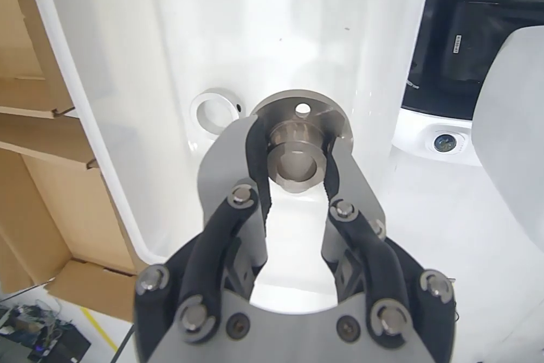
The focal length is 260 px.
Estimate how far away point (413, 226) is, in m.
1.233
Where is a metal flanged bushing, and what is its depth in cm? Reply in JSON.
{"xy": [302, 123], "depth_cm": 12.7}
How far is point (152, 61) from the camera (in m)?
0.241
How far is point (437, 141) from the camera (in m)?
0.579
